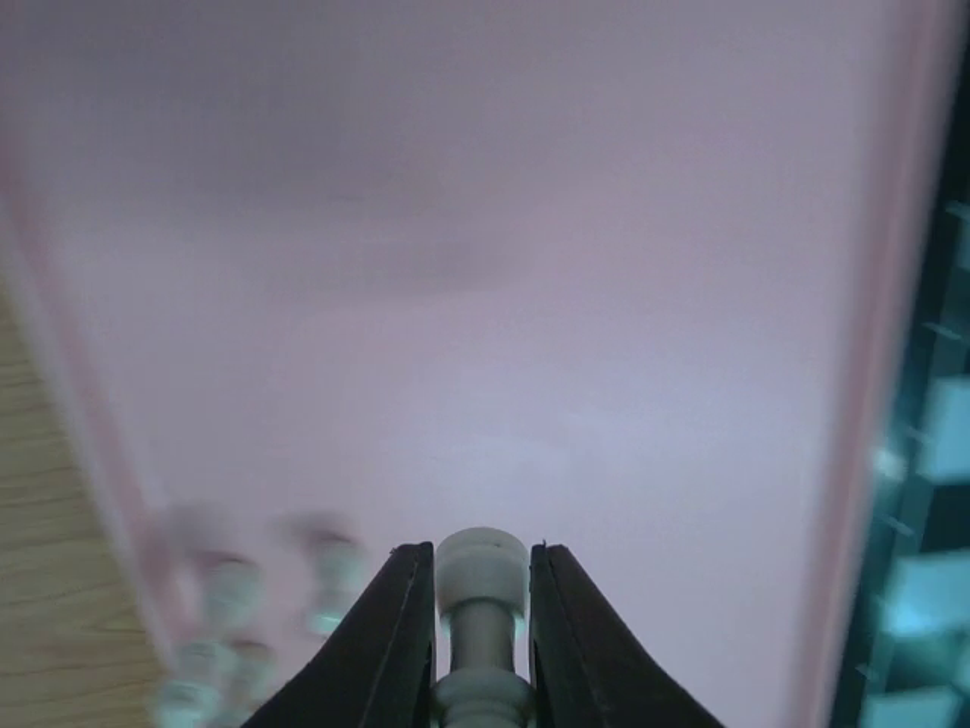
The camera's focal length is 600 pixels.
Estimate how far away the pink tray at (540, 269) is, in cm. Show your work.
Real size ≈ 23.8 cm
Edge pixels: (41, 364), (891, 364)
Size in the image = 891 − 41 = 850 px
Depth = focal length × real size / size in the image = 600 × 23.8 / 850 = 16.8 cm
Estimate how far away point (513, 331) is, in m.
0.164
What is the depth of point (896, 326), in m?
0.164
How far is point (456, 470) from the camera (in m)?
0.180
